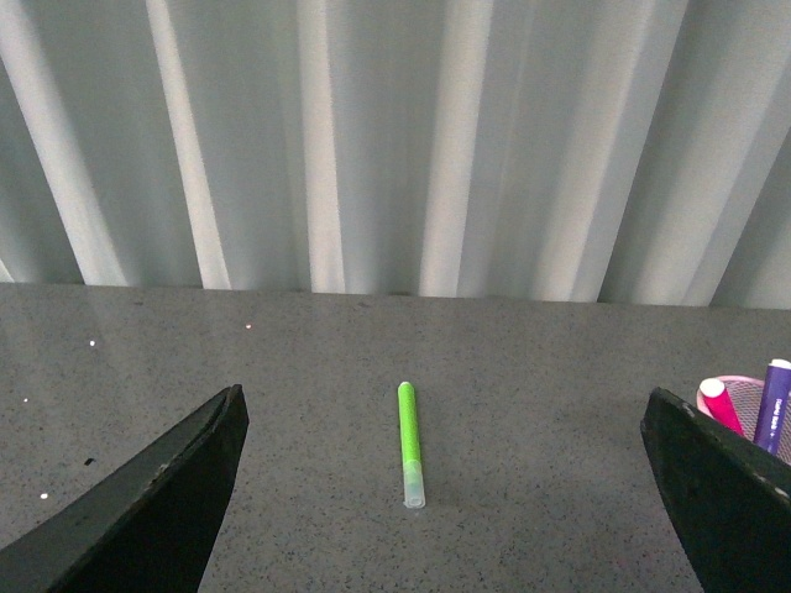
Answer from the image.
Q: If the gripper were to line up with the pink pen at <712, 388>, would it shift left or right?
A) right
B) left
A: A
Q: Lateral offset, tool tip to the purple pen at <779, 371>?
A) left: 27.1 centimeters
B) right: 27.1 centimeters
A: B
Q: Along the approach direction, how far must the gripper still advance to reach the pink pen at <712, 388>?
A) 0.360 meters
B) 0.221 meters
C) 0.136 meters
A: B
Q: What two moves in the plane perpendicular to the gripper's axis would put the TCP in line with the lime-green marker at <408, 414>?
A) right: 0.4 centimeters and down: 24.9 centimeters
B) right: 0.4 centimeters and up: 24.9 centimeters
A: A
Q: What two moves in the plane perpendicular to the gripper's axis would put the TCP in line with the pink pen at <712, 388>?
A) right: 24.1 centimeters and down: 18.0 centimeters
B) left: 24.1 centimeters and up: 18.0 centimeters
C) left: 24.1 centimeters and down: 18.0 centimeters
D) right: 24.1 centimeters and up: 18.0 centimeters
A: A
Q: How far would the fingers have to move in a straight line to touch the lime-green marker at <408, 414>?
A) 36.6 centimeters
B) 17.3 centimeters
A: A
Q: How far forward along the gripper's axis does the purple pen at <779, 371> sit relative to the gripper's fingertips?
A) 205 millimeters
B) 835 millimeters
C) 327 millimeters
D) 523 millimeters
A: A
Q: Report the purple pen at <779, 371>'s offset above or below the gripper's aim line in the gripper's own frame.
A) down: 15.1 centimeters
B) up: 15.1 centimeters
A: A
